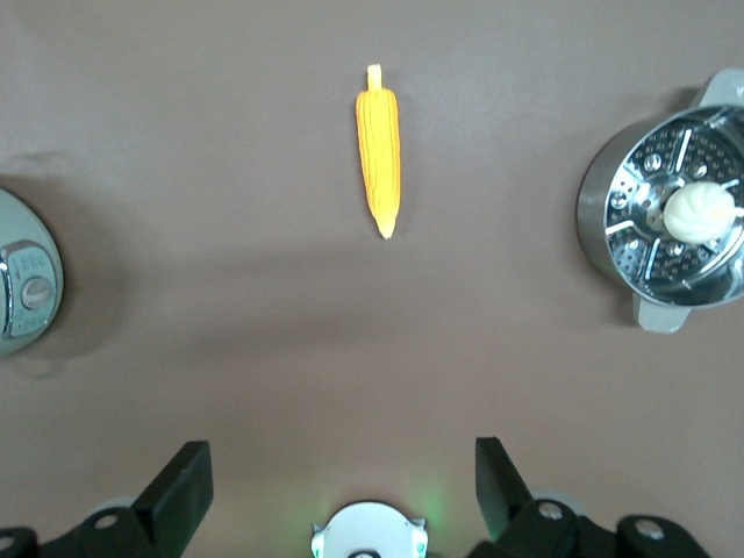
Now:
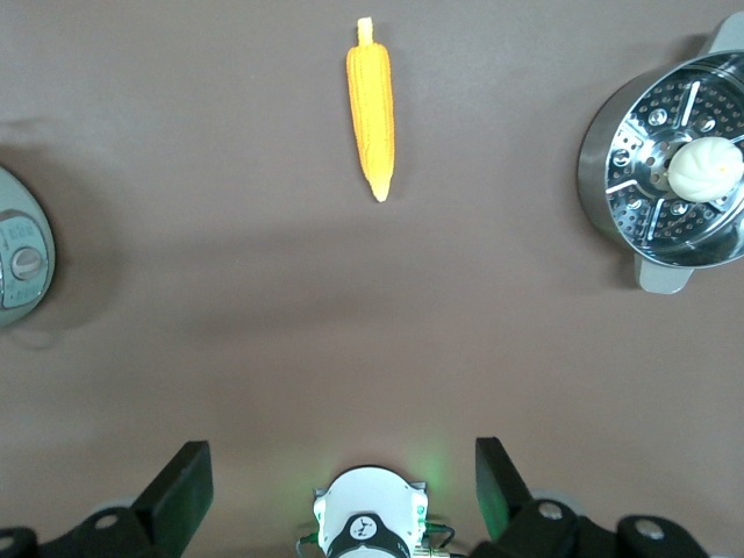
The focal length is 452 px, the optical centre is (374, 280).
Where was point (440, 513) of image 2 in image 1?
[439, 551]
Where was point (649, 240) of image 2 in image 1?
[646, 279]
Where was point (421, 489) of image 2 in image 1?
[421, 526]
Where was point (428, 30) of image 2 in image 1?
[434, 77]
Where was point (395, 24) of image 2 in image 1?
[403, 71]
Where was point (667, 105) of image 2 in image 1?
[661, 151]
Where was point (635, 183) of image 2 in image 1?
[632, 224]
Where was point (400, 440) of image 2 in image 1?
[400, 474]
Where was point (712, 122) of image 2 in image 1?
[704, 168]
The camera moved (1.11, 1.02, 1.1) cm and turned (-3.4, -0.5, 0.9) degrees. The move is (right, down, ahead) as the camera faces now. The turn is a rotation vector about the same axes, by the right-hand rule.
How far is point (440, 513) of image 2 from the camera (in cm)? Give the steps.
Same point in image 1: (439, 551)
Lens distortion: small
With the camera's turn undone = (439, 551) rotated by (3.4, 0.5, -0.9) degrees = (445, 515)
Shift in x = 445 - 440 = 5 px, too small to triangulate
Depth by eye ≈ 74.7 cm
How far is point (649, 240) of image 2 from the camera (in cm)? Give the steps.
Same point in image 1: (646, 279)
Lens distortion: small
With the camera's turn undone = (646, 279) rotated by (3.4, 0.5, -0.9) degrees = (652, 248)
Shift in y = 248 - 240 = 8 px, too small to triangulate
Depth by eye ≈ 59.0 cm
